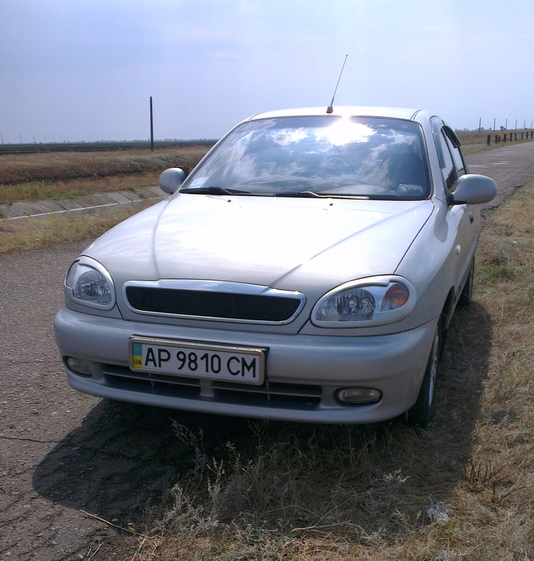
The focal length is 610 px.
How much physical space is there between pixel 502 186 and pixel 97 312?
46.1 ft

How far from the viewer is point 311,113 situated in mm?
4156

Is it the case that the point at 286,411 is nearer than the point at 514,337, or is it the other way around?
the point at 286,411

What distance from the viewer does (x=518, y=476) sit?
242 centimetres

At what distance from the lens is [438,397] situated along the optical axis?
10.8 ft

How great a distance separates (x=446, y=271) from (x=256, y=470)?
4.38ft

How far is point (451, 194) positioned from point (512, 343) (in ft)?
3.94

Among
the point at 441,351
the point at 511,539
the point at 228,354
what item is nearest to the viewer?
the point at 511,539

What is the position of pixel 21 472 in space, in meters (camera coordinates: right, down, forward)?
(-1.03, 0.80, 2.56)

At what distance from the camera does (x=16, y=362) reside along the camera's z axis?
12.3 ft

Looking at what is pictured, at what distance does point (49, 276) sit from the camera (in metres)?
6.09

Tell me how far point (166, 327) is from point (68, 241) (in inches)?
248

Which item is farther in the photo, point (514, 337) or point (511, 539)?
point (514, 337)

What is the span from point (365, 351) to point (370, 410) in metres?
0.28

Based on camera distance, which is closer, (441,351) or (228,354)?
(228,354)

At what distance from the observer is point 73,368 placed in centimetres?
278

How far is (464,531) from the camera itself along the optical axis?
2107 millimetres

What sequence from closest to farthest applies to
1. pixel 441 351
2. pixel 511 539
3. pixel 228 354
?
1. pixel 511 539
2. pixel 228 354
3. pixel 441 351

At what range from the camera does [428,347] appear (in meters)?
2.58

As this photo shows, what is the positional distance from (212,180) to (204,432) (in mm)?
1607

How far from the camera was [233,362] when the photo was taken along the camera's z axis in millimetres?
2389

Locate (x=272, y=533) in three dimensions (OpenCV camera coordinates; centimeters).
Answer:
(2, 88, 213)

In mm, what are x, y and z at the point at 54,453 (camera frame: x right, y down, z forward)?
(-945, 769, 2721)
